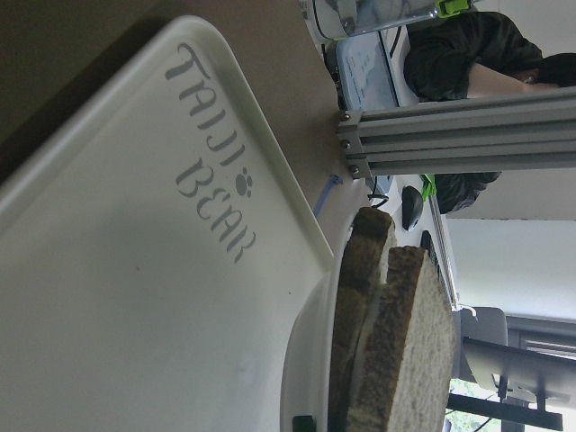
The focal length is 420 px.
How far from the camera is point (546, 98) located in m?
0.349

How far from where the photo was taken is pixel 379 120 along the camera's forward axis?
0.415 m

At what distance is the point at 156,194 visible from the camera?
0.228m

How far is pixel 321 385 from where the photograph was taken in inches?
5.98

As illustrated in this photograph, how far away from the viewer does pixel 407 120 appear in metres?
0.396

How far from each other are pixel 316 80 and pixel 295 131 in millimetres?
67

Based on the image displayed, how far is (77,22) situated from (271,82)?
0.160 metres

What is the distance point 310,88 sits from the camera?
1.255ft

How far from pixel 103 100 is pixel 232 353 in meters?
0.177

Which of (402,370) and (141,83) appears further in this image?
(141,83)

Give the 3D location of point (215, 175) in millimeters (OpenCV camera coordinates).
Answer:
(-47, -28, 269)

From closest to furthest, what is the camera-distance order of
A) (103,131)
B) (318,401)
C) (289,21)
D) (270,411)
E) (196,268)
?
(318,401) < (103,131) < (196,268) < (270,411) < (289,21)

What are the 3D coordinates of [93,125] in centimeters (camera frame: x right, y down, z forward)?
(-9.1, -4.3, 19.5)

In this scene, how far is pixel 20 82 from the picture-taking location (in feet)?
0.550

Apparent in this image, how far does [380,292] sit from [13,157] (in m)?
0.157

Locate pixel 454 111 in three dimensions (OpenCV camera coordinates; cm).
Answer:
(15.1, -9.7, 38.0)

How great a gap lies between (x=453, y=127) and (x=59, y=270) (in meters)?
0.334

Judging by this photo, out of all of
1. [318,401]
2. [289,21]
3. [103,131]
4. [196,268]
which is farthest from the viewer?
[289,21]

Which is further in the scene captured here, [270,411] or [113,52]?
[270,411]

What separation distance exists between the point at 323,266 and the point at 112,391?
23.3 centimetres

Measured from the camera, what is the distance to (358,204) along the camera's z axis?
48.3 cm

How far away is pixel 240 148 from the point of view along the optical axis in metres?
0.292

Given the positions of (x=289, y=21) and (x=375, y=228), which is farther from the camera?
(x=289, y=21)
